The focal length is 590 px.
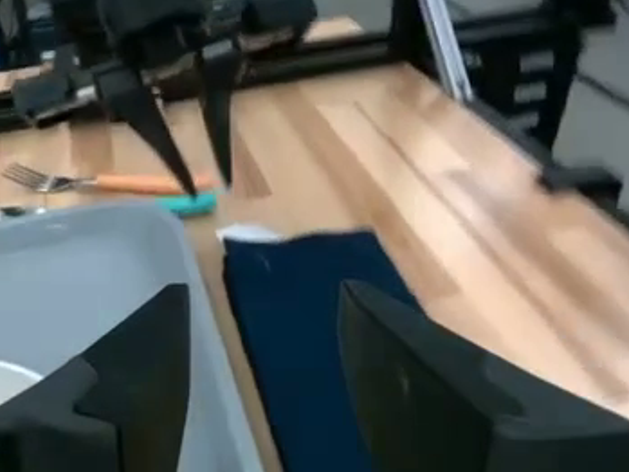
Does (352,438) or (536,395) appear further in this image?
(352,438)

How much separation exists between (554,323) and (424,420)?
353mm

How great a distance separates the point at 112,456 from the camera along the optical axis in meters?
0.053

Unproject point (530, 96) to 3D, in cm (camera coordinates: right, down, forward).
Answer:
(28.6, -18.9, 83.4)

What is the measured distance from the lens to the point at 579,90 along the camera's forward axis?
2649mm

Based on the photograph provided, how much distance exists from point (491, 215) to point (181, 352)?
1.432 feet

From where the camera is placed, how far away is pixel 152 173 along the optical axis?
1.780 feet

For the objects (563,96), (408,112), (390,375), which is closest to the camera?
(390,375)

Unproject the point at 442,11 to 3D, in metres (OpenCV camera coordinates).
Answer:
(0.143, -0.256, 0.684)

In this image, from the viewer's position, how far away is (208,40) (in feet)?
1.103

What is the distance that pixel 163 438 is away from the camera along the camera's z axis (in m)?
0.076

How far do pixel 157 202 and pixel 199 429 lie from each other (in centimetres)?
20.8

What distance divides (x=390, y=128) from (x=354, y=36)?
207 millimetres

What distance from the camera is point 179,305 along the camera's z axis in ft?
0.303

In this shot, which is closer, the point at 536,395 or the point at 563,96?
the point at 536,395

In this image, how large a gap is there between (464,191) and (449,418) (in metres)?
0.463

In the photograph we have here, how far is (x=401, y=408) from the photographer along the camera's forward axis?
8.4 cm

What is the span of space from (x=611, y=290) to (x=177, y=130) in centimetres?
41.2

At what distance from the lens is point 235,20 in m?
0.343

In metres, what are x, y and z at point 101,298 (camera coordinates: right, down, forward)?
(-0.153, 0.045, 0.404)

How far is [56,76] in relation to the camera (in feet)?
1.005

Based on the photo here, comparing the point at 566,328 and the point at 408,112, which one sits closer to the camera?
the point at 566,328

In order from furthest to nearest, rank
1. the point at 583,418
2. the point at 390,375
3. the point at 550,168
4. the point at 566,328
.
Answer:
the point at 550,168
the point at 566,328
the point at 390,375
the point at 583,418
